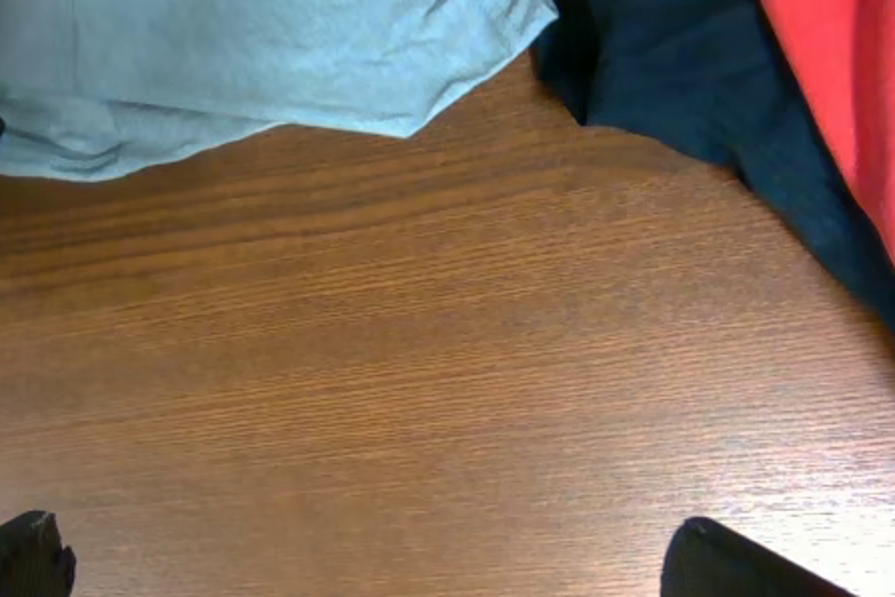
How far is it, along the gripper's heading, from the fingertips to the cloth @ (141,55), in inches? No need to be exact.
~9 inches
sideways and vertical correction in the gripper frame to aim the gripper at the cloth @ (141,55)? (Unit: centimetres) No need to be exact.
left by 10 centimetres / up by 6 centimetres
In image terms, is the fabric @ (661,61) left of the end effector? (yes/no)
no
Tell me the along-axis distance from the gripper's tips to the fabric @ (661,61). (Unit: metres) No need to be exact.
~0.19 metres
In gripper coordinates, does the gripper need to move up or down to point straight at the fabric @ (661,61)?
up
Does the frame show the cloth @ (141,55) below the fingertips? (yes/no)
no
